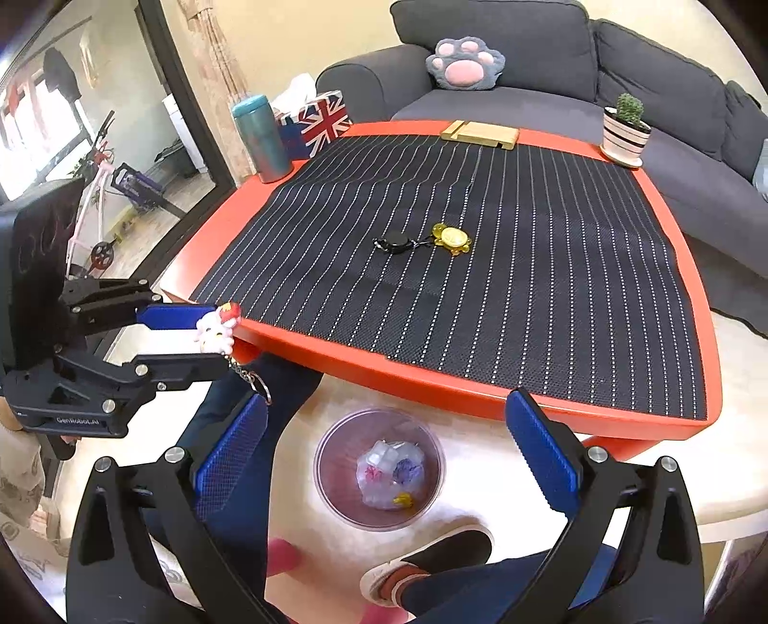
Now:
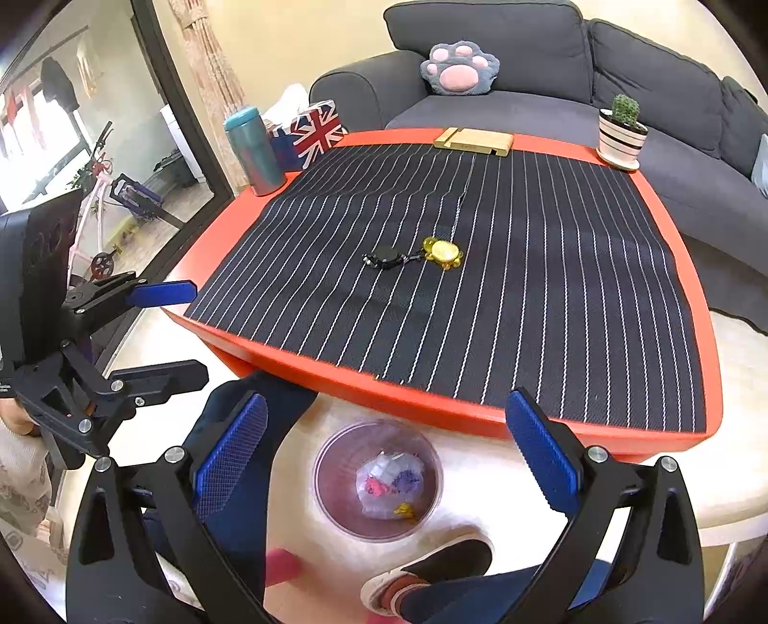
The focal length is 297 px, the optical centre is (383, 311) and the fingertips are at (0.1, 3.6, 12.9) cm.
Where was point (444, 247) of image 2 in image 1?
[454, 234]
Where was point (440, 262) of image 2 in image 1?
[449, 248]
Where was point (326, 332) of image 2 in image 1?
[337, 314]
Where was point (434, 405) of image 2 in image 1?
[445, 385]
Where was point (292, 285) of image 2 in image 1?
[301, 268]
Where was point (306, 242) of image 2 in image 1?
[315, 227]
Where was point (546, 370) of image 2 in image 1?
[554, 355]
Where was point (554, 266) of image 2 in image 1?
[560, 256]
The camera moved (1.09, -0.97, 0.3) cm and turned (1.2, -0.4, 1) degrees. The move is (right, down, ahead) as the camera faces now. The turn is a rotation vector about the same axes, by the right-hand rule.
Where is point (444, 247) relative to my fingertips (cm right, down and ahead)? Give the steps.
In image 1: (454, 234)
Lens distortion: small
With the camera's turn undone = (454, 234) rotated by (-1.2, 0.4, -1) degrees = (455, 239)
Shift in x = 455 - 444 = 11 px
Pixels from centre = 455 - 383 = 72 px
Depth = (focal length × move right - pixels from centre × move ahead) / shift = (297 × 1.09 - 72 × 0.3) / 11 = (323.73 - 21.6) / 11 = 302.13 / 11 = 27.5 cm
Right of the camera ≈ 5.8 cm
Down from the camera ≈ -6.1 cm
From the fingertips = (right, down, depth) - fingertips = (5.8, -6.1, 27.5) - (0.1, 3.6, 12.9) = (5.7, -9.7, 14.6) cm
Between the fingers? no
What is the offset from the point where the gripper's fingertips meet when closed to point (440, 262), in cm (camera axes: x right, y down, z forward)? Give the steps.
In image 1: (449, 248)
Lens distortion: too large to triangulate
Depth by eye ≈ 27.8 cm
Right of the camera = (x - centre x) × depth / focal length = (440 - 383) × 27.8 / 297 = 5.3 cm
Down from the camera = (y - centre y) × depth / focal length = (262 - 311) × 27.8 / 297 = -4.6 cm
From the fingertips = (right, down, depth) - fingertips = (5.3, -4.6, 27.8) - (0.1, 3.6, 12.9) = (5.2, -8.2, 14.9) cm
Between the fingers? no
